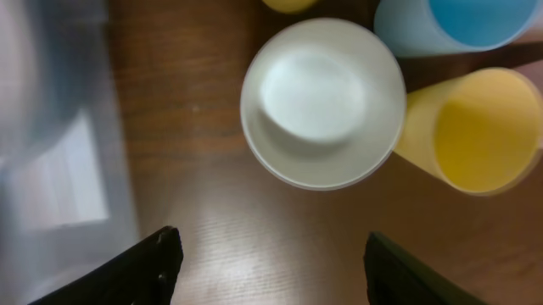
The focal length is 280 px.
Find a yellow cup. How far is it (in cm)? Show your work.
Location: (479, 127)
Opposite edges: (468, 74), (468, 193)
Size in pixels = 193 - 74 = 119 px
Real size: about 7.9 cm
Distance from the camera = focal length * real size / size in pixels = 280 * 7.9 / 119 = 18.6 cm
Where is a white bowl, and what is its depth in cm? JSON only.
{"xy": [322, 101], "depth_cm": 23.9}
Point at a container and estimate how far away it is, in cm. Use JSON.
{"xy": [51, 169], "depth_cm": 22.6}
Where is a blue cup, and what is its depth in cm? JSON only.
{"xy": [461, 24], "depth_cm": 18.3}
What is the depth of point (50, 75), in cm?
21.5
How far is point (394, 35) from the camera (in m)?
0.20
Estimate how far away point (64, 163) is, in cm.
22.6
